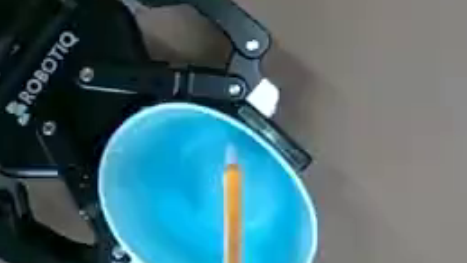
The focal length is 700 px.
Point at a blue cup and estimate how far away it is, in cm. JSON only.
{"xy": [164, 159], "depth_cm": 28.1}
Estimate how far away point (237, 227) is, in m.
0.194
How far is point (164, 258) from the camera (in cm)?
25.9
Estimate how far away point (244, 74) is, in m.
0.275
